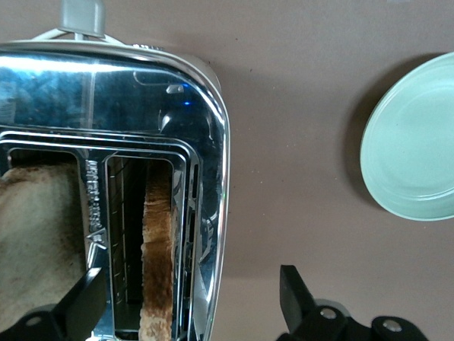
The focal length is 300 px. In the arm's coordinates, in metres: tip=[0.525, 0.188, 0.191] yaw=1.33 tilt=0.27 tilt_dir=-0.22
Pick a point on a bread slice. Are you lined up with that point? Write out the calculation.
Bread slice: at (157, 249)
Spot straight below the gripper: (195, 253)
Error right in the image: about -0.020 m
Error up in the image: about 0.014 m
Image right, in the arm's axes = (cos(yaw), sin(yaw)) = (cos(1.33), sin(1.33)) = (0.238, 0.971)
Image up, in the arm's axes = (-sin(yaw), cos(yaw)) = (-0.971, 0.238)
Move = error right * image right + error up * image up = -0.020 * (0.238, 0.971) + 0.014 * (-0.971, 0.238) = (-0.018, -0.016) m
Goal = tip + move = (0.525, 0.188) + (-0.018, -0.016) = (0.507, 0.172) m
Distance to move = sqrt((-0.018)^2 + (-0.016)^2) = 0.024 m
Lined up (within 0.02 m)? 0.024 >= 0.02, so no
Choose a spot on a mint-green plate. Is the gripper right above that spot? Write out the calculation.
Mint-green plate: at (407, 145)
Spot straight below the gripper: (195, 253)
Error right in the image: about 0.239 m
Error up in the image: about 0.010 m
Image right, in the arm's axes = (cos(yaw), sin(yaw)) = (cos(1.33), sin(1.33)) = (0.238, 0.971)
Image up, in the arm's axes = (-sin(yaw), cos(yaw)) = (-0.971, 0.238)
Move = error right * image right + error up * image up = 0.239 * (0.238, 0.971) + 0.010 * (-0.971, 0.238) = (0.047, 0.234) m
Goal = tip + move = (0.525, 0.188) + (0.047, 0.234) = (0.572, 0.422) m
Distance to move = sqrt(0.047^2 + 0.234^2) = 0.239 m
Lined up (within 0.02 m)? 0.239 >= 0.02, so no
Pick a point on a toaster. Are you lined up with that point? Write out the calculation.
Toaster: at (93, 100)
Spot straight below the gripper: (195, 253)
Error right in the image: about -0.048 m
Error up in the image: about 0.094 m
Image right, in the arm's axes = (cos(yaw), sin(yaw)) = (cos(1.33), sin(1.33)) = (0.238, 0.971)
Image up, in the arm's axes = (-sin(yaw), cos(yaw)) = (-0.971, 0.238)
Move = error right * image right + error up * image up = -0.048 * (0.238, 0.971) + 0.094 * (-0.971, 0.238) = (-0.103, -0.024) m
Goal = tip + move = (0.525, 0.188) + (-0.103, -0.024) = (0.422, 0.164) m
Distance to move = sqrt((-0.103)^2 + (-0.024)^2) = 0.106 m
Lined up (within 0.02 m)? 0.106 >= 0.02, so no
